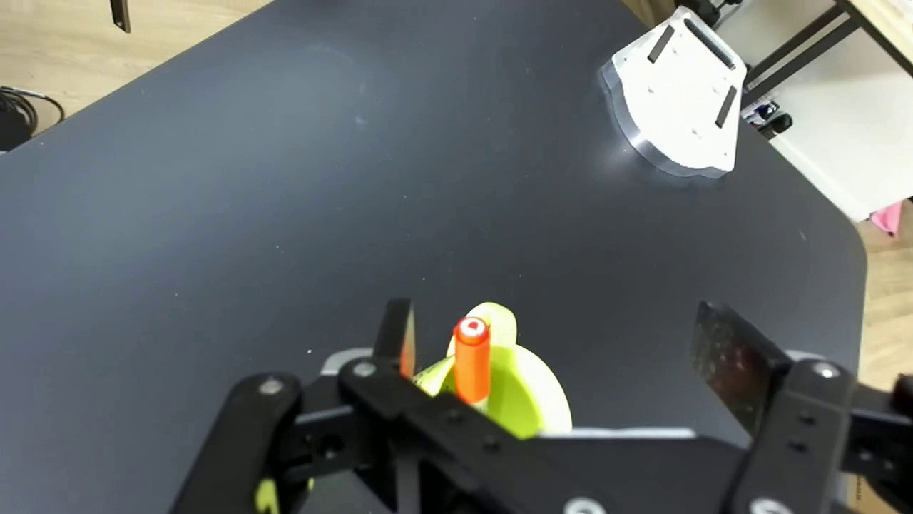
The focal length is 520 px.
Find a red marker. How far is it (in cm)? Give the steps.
Position in the image: (472, 365)
Edges: (454, 361), (490, 361)
Apparent span = 490 - 454 = 36 px
Physical span ≈ 1.8 cm
Distance = focal length * physical span / apparent span = 520 * 1.8 / 36 = 26.0 cm
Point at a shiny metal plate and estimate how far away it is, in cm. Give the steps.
Position in the image: (678, 93)
Edges: (640, 37), (733, 169)
Apparent span = sqrt((733 - 640)^2 + (169 - 37)^2) = 161 px
Physical span ≈ 19.1 cm
Distance = focal length * physical span / apparent span = 520 * 19.1 / 161 = 61.7 cm
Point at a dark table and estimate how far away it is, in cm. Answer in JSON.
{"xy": [499, 193], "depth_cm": 46.1}
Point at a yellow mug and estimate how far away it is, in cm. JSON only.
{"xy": [548, 388], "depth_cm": 29.4}
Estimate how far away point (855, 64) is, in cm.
190.1
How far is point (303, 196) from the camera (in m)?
0.378
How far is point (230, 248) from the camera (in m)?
0.342
